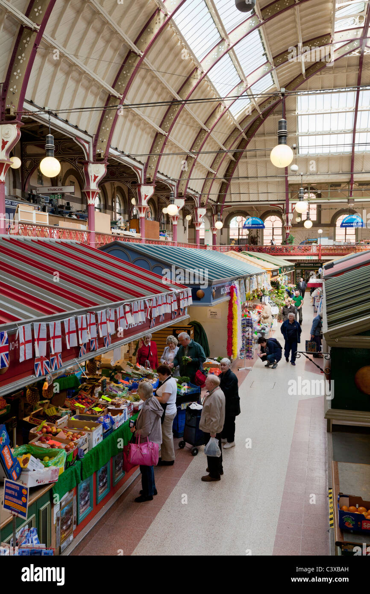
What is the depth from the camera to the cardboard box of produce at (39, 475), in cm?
369.1
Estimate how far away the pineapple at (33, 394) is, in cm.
545.3
